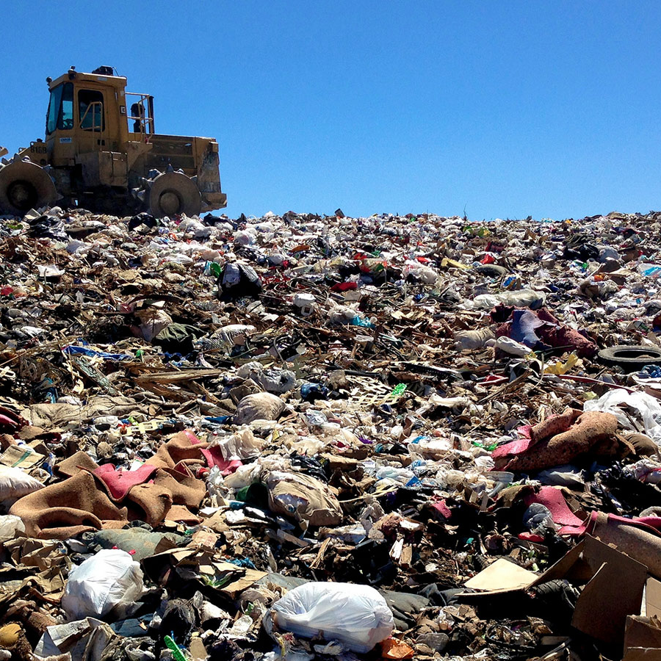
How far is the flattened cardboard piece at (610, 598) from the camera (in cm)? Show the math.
Endpoints: (618, 550), (594, 638)
Physical size ≈ 32.3 cm
Apparent size = sqrt((618 - 594)^2 + (638 - 550)^2) = 91 px
Focal length ≈ 740 px
Distance from the camera = focal length * physical size / apparent size = 740 * 32.3 / 91 = 262.7 cm
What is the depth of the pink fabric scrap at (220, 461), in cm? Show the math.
Endpoints: (203, 449), (234, 471)
Physical size ≈ 22.2 cm
Apparent size = sqrt((234 - 203)^2 + (471 - 449)^2) = 38 px
Distance from the camera = focal length * physical size / apparent size = 740 * 22.2 / 38 = 432.3 cm
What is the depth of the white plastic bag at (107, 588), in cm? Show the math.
Endpoints: (64, 589), (143, 589)
Physical size ≈ 29.6 cm
Apparent size = 143 - 64 = 79 px
Distance from the camera = focal length * physical size / apparent size = 740 * 29.6 / 79 = 277.3 cm
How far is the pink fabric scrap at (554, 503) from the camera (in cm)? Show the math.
Endpoints: (532, 493), (581, 522)
Physical size ≈ 27.8 cm
Apparent size = sqrt((581 - 532)^2 + (522 - 493)^2) = 57 px
Distance from the camera = focal length * physical size / apparent size = 740 * 27.8 / 57 = 360.9 cm
